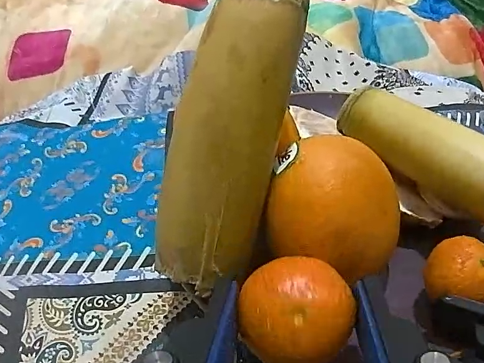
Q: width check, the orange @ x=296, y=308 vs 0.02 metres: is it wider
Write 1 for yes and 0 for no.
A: 1
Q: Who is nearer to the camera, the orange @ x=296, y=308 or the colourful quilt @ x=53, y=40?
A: the orange
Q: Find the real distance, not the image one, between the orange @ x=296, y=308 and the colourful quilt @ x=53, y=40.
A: 19.7 inches
